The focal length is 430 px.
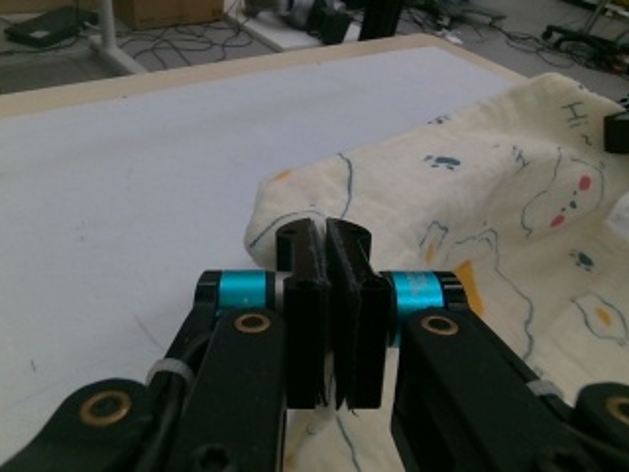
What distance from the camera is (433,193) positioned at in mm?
177

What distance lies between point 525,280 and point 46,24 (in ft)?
7.420

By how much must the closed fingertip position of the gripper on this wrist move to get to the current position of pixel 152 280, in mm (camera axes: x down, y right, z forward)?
(15, -77, 82)

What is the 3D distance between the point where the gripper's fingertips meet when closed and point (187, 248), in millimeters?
121

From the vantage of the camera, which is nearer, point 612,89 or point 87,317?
point 87,317

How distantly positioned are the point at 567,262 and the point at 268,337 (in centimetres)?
25.6

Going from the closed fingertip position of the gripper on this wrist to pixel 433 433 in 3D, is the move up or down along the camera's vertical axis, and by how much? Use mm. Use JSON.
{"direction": "down", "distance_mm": 25}

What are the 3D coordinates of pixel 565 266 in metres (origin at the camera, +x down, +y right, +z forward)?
(0.018, 0.148, 0.266)

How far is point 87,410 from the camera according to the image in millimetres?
52

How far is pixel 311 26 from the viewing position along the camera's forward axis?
2268 millimetres

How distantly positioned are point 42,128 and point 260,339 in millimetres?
276

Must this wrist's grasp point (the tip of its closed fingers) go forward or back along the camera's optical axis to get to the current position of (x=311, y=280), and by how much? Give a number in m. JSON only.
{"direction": "back", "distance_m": 0.033}

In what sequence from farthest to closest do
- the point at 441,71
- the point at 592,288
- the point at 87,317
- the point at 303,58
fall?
1. the point at 441,71
2. the point at 303,58
3. the point at 592,288
4. the point at 87,317

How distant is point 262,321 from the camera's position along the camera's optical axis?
0.233 ft

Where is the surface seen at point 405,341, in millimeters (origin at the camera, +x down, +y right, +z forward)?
(18, 15, 73)

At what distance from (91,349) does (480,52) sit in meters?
3.037

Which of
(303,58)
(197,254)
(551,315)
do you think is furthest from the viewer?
(303,58)

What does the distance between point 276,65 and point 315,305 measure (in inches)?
15.44

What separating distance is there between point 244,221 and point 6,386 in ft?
0.441

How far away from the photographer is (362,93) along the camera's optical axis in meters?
0.414

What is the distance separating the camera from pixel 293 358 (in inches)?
3.13

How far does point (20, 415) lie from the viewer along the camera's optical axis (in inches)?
5.50

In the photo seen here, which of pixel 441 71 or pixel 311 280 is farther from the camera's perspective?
pixel 441 71

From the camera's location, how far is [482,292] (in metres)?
0.228

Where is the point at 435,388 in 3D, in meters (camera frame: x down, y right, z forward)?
(0.022, 0.017, 0.063)

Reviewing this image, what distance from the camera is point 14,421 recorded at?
0.138 metres

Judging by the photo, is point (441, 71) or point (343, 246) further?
point (441, 71)
